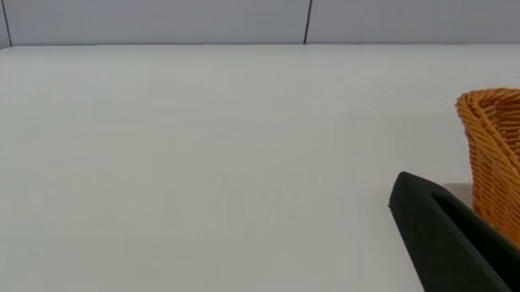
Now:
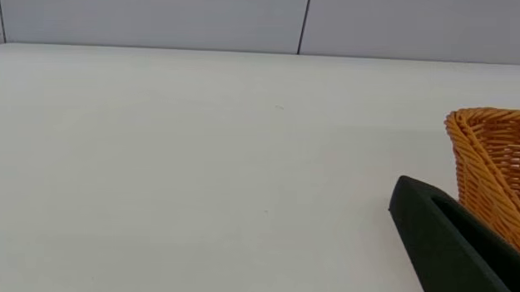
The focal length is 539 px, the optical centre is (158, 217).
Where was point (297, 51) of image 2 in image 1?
[303, 40]
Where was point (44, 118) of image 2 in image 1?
[51, 119]
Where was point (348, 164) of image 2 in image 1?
[358, 152]
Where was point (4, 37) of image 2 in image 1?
[10, 41]
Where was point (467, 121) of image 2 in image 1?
[478, 102]
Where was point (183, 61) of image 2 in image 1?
[188, 56]
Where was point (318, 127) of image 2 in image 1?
[327, 116]
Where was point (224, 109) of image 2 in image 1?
[231, 102]
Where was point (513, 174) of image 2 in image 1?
out of view
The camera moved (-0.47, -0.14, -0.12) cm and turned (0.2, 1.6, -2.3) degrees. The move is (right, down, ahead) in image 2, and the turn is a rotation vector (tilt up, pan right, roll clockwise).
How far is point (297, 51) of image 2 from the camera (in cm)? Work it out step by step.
Match in image 1: (303, 40)
Lens distortion: small
Without the rotation = (303, 40) rotated by (-0.2, -1.6, 2.3) degrees = (294, 49)
Shift in x = 294 - 297 = -3 px, too small to triangulate
Estimated depth ≈ 70.8 cm
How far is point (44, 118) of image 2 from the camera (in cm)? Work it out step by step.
Match in image 1: (51, 119)
Lens distortion: small
Without the rotation = (51, 119) rotated by (-0.2, -1.6, 2.3) degrees = (39, 116)
Shift in x = 39 - 44 = -5 px, too small to triangulate
Estimated depth ≈ 55.9 cm
